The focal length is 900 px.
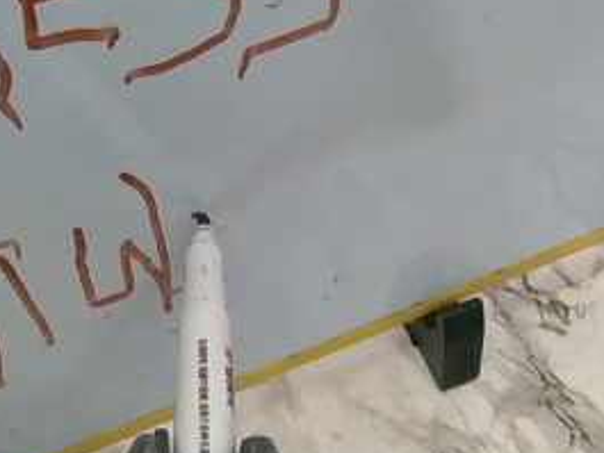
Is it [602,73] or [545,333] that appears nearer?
[602,73]

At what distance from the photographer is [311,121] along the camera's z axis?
0.20 meters

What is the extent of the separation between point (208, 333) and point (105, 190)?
42mm

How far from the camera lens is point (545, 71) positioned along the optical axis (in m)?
0.21

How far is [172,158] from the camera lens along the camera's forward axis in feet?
0.61

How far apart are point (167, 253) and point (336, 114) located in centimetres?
4.9

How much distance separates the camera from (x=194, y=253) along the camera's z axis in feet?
0.59

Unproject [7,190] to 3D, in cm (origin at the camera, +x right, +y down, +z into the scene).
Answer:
(-5.6, -0.7, 17.0)

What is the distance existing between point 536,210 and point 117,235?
121 mm

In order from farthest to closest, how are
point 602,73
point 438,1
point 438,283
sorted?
1. point 438,283
2. point 602,73
3. point 438,1

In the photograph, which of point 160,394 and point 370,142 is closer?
point 370,142

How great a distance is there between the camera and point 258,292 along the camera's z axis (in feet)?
0.74

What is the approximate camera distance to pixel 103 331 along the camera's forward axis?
212mm

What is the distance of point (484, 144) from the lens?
0.23 metres

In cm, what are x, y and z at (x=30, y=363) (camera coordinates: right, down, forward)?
(-6.5, 3.2, 20.8)

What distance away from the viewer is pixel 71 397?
22.3 centimetres

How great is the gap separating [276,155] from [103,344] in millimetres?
64

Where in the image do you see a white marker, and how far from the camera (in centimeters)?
(201, 360), 15.4 centimeters
